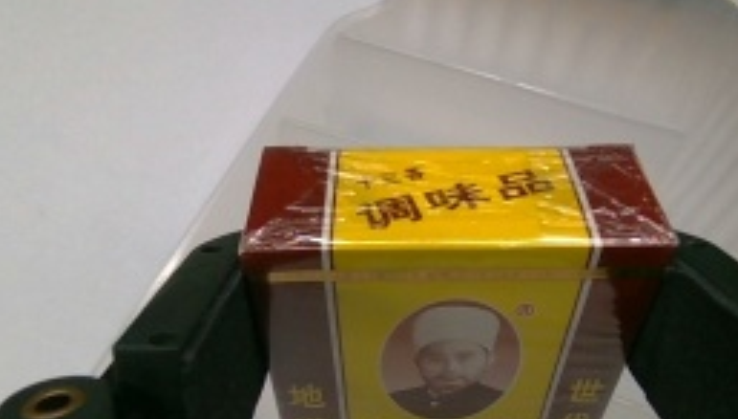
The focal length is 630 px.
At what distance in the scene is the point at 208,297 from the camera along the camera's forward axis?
0.075 m

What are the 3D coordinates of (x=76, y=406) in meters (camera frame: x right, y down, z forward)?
(-0.029, 0.020, 0.064)

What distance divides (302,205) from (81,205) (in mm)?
194

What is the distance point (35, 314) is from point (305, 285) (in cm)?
17.6

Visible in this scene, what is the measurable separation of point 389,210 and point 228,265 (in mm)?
22

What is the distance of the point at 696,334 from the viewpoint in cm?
7.6

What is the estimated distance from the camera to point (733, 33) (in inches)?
7.89

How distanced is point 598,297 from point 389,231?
3.0 centimetres

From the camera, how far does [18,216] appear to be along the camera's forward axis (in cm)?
24.5

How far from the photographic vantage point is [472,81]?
213mm

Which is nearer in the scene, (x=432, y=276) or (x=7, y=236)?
(x=432, y=276)

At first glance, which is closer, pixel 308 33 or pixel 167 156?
pixel 167 156

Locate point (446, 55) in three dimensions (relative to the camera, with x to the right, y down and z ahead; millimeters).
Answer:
(32, -62, 255)

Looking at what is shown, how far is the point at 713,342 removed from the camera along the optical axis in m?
0.073

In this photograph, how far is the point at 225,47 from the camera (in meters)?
0.311

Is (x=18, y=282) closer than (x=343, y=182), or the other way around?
(x=343, y=182)

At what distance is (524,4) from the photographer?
0.231 meters

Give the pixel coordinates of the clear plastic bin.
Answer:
(592, 41)
